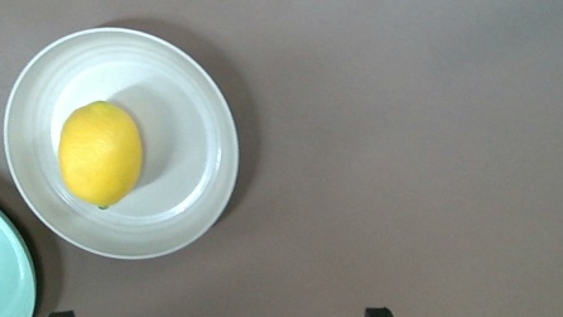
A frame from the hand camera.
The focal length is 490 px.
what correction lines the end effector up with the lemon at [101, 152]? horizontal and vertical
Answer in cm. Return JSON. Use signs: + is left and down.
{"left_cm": 10.0, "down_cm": -2.7}
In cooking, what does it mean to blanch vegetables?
Boiling them briefly, then cooling them quickly
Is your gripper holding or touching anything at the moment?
No, my gripper doesn't appear to be holding or touching anything.
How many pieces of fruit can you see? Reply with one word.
One
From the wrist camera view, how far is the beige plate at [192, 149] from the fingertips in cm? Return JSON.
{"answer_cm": 25.5}
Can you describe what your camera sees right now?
I see a plain grayish-brown surface with a pale round dish on the left holding a yellow lemon. Part of a mint-green round item shows at the lower left edge. Two small dark tips are visible along the bottom, and the right side of the surface is empty.
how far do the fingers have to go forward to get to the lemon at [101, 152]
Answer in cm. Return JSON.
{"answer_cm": 20.2}
